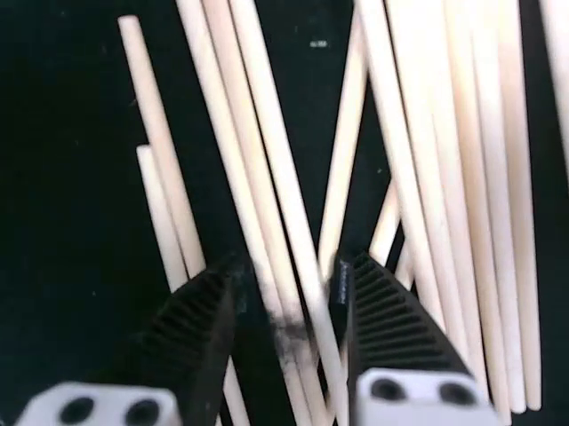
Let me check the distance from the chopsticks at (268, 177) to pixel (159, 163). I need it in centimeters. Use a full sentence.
In the real scene, the chopsticks at (268, 177) and pixel (159, 163) are separated by 3.0 centimeters, point to point.
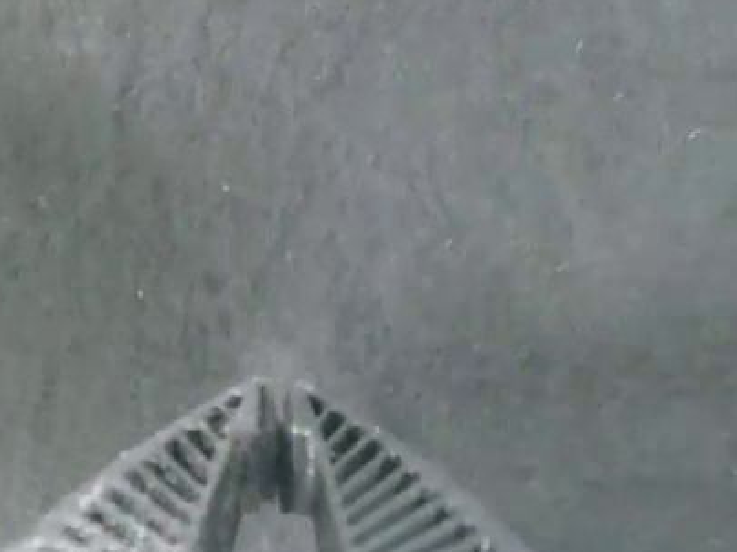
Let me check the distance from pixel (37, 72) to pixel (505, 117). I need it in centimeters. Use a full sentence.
In the real scene, pixel (37, 72) and pixel (505, 117) are separated by 11.1 centimeters, point to point.
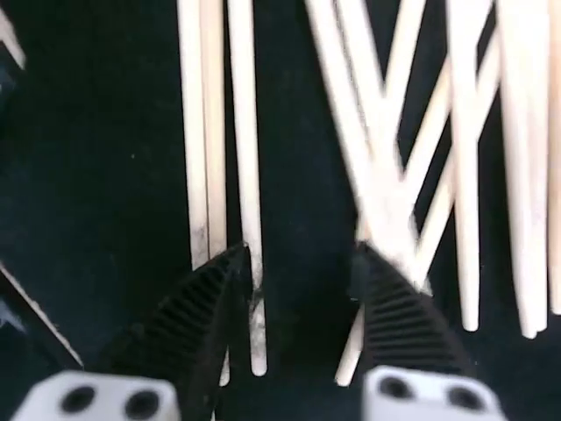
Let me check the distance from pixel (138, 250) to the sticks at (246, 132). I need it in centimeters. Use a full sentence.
In the real scene, pixel (138, 250) and the sticks at (246, 132) are separated by 5.4 centimeters, point to point.
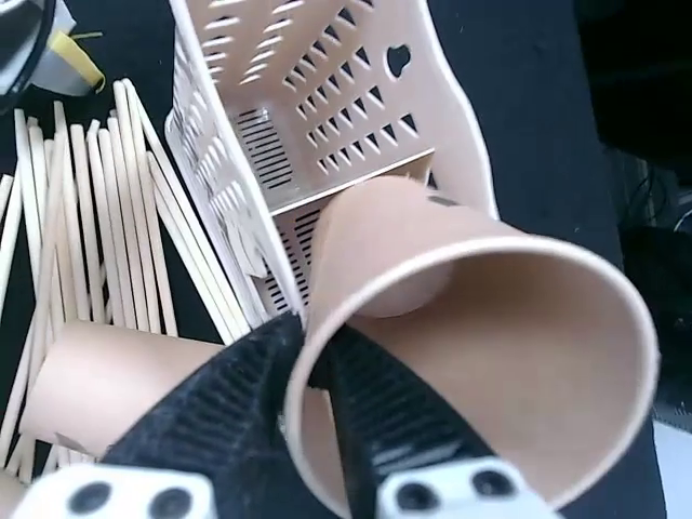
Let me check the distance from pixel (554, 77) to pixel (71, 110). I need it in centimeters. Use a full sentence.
In the real scene, pixel (554, 77) and pixel (71, 110) are separated by 32.2 centimeters, point to point.
